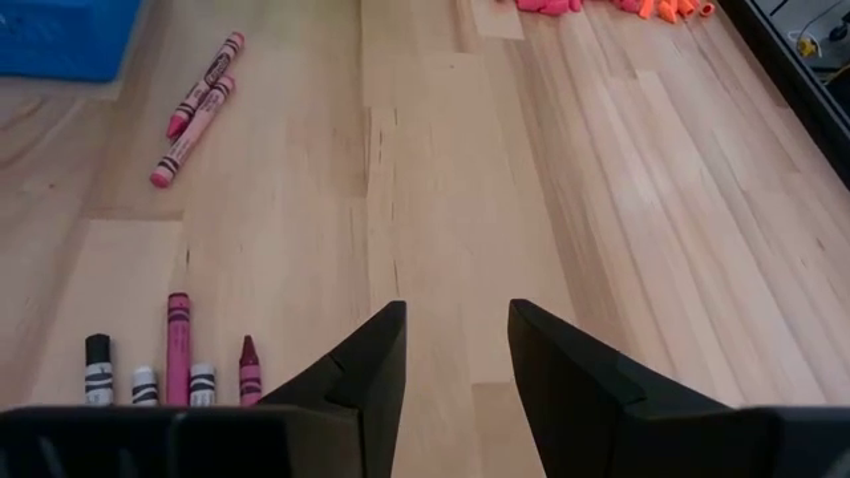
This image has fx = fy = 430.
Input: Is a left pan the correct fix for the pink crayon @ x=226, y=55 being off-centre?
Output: yes
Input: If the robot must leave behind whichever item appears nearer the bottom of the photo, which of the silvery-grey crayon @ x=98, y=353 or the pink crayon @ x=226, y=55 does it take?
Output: the pink crayon
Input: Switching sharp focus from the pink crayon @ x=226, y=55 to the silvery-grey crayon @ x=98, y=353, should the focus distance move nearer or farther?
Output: nearer
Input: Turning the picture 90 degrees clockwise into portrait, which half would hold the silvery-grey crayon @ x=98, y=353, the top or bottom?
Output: top
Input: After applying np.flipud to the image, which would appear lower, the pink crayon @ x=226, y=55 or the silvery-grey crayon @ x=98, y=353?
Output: the pink crayon
